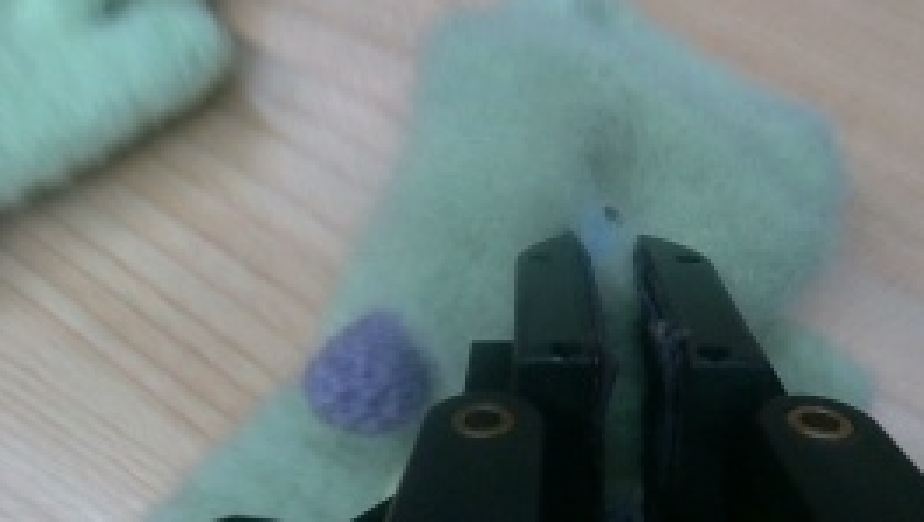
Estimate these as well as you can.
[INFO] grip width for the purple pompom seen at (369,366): 1.3 cm
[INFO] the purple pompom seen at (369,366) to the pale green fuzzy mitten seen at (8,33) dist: 9.0 cm
